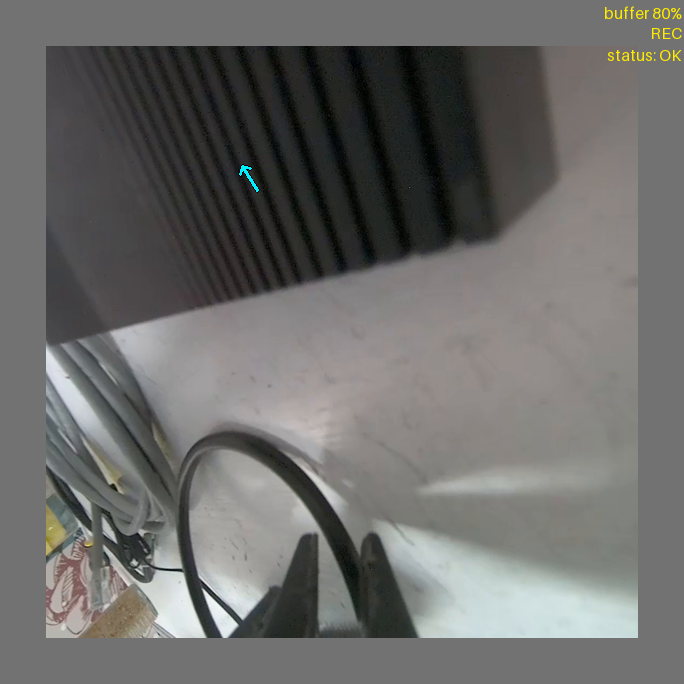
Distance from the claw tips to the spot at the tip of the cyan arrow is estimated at 88 mm.
